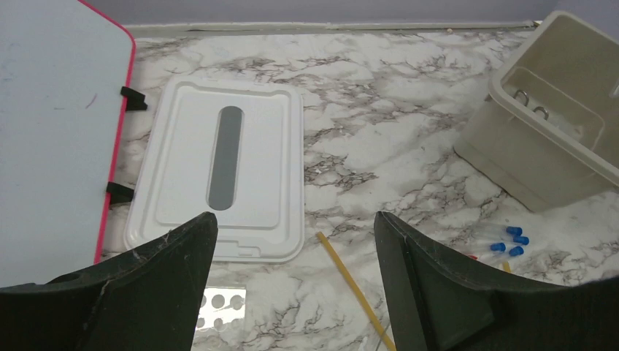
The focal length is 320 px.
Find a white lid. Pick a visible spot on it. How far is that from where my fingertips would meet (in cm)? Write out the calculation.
Where the fingertips would meet: at (297, 219), depth ≈ 14.9 cm
White lid: at (222, 167), depth ≈ 42.7 cm
Ahead = object depth - fingertip depth = 42.7 - 14.9 = 27.8 cm
Right of the fingertips ≈ -11.5 cm
Down from the fingertips ≈ -3.4 cm
Distance = sqrt(ahead^2 + right^2 + down^2) = sqrt(27.8^2 + (-11.5)^2 + (-3.4)^2) = 30.3 cm
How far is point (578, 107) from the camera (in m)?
0.574
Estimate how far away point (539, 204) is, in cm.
46.5
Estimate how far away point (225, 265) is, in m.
0.381
